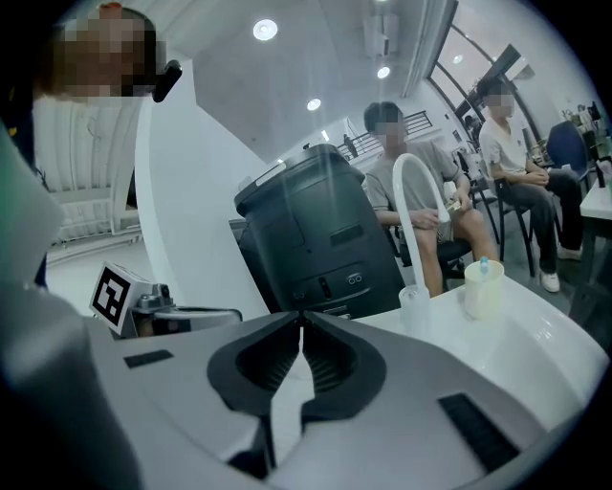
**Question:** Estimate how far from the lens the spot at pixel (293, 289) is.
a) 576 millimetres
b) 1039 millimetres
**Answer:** a)

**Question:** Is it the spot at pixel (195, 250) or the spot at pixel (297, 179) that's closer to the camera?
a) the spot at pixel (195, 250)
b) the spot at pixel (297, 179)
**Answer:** a)

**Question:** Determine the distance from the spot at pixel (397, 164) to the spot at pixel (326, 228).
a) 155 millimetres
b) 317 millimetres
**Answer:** b)

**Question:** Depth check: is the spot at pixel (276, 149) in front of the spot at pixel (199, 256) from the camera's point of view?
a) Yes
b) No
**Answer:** b)

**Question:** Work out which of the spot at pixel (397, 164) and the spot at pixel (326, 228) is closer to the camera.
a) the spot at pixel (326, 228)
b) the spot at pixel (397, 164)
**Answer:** b)

